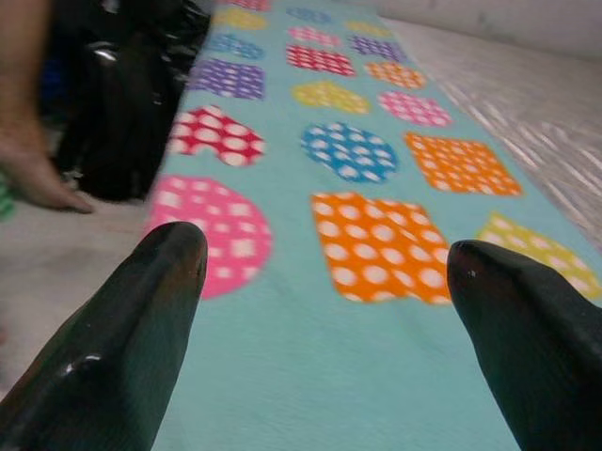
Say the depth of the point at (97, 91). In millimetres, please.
Roughly 792 mm.
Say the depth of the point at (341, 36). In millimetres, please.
Roughly 927 mm.
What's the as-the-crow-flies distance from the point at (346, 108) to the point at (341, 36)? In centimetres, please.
Roughly 43.0 cm.
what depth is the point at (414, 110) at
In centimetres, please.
Roughly 64.9 cm.
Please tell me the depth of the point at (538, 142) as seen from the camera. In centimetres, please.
Roughly 67.6 cm.
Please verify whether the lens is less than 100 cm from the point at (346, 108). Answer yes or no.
Yes.
